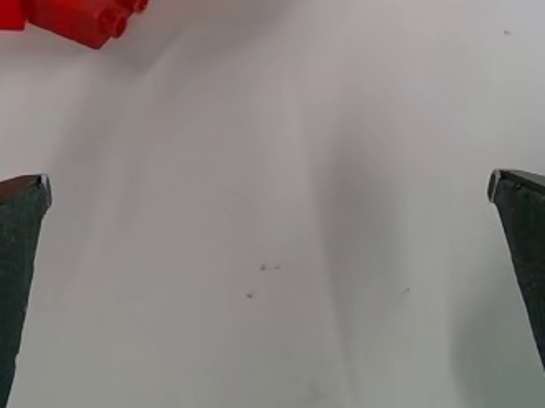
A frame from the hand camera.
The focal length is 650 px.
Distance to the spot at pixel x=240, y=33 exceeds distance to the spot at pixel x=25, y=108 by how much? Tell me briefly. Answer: 3.3 cm, approximately.
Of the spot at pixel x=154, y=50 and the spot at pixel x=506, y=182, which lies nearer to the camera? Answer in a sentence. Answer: The spot at pixel x=506, y=182 is the nearer one.
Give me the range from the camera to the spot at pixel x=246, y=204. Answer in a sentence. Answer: The camera is 18.2 cm from the spot at pixel x=246, y=204.
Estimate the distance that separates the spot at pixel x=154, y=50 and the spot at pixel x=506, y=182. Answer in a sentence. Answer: The distance is about 13.8 cm.
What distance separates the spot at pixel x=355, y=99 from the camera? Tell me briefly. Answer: Depth: 21.2 cm.
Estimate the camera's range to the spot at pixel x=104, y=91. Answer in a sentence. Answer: I'd say 19.6 cm.
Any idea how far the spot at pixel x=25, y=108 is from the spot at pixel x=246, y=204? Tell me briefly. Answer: Around 7.1 cm, point to point.
